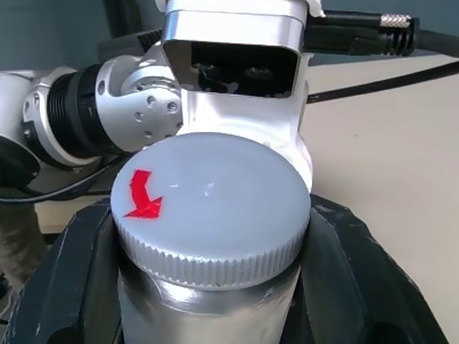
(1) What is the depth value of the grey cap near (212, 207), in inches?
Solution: About 4 in
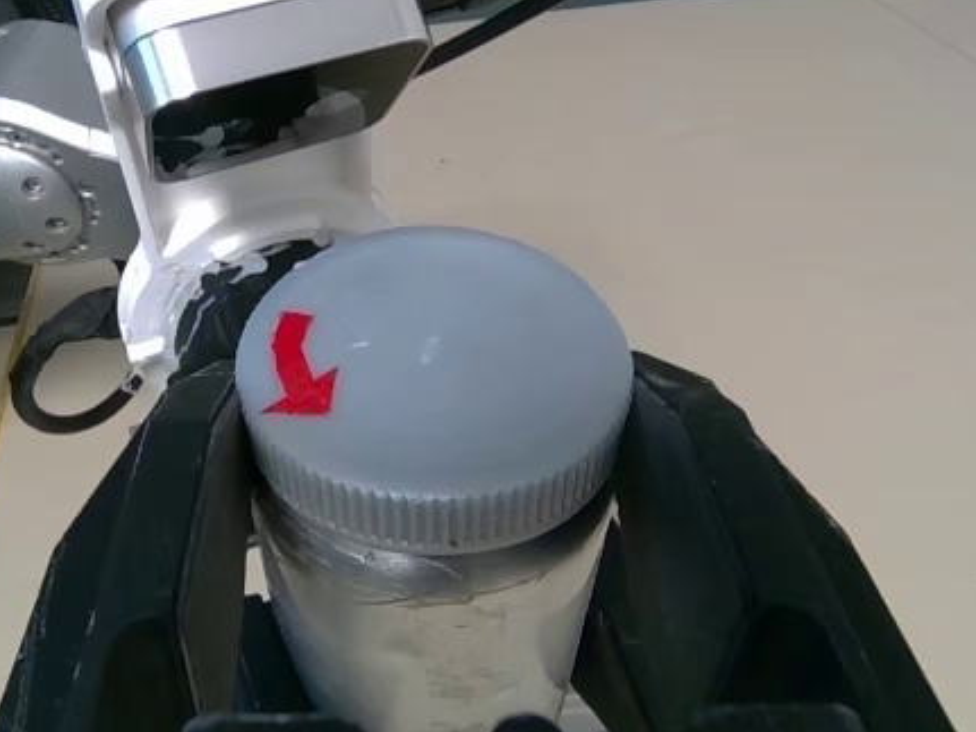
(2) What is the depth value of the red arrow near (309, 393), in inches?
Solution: About 4 in
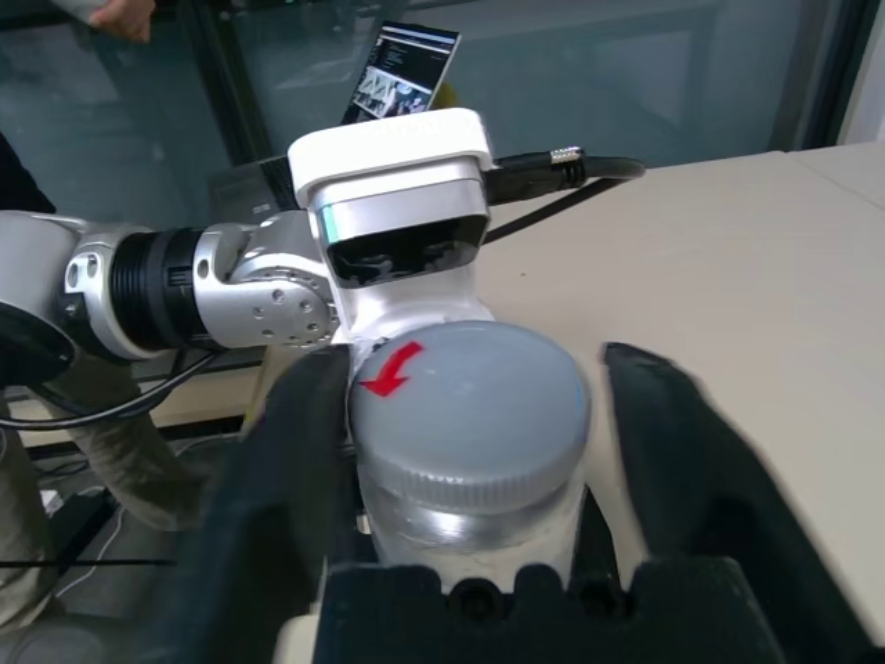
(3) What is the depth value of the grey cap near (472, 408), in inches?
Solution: About 4 in
